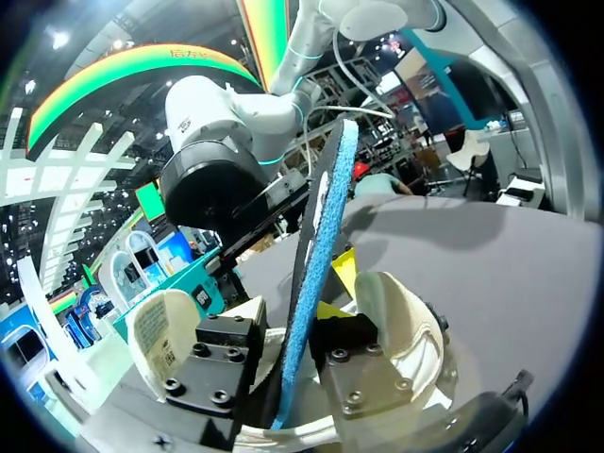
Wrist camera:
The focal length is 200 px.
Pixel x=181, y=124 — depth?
183 mm
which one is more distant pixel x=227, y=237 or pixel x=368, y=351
pixel x=227, y=237
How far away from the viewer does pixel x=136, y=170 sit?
5096 mm
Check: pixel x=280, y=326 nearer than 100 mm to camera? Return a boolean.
false
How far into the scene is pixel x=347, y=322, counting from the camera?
82 mm
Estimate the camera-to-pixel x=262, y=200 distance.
166 mm
